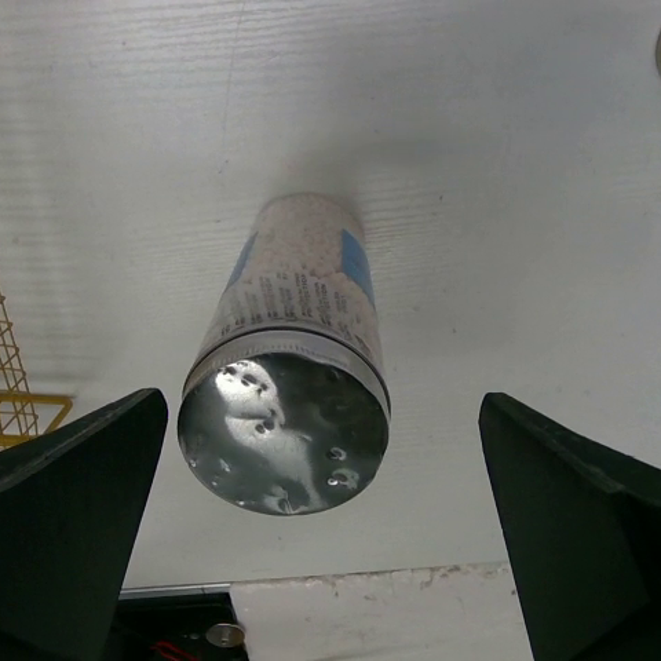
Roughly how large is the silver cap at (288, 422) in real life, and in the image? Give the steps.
Actual size ≈ 5.5 cm
Endpoints: (178, 422), (387, 422)
Size in pixels = 387 − 178 = 209 px
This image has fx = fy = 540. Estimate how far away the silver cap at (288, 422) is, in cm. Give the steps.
Distance = focal length × actual size ÷ size in pixels = 540 × 5.5 ÷ 209 = 14.2 cm
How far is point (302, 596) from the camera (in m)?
0.399
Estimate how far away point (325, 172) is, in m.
0.254
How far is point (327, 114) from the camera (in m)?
0.241
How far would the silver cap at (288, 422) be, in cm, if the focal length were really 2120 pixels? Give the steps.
Distance = focal length × actual size ÷ size in pixels = 2120 × 5.5 ÷ 209 = 55.8 cm
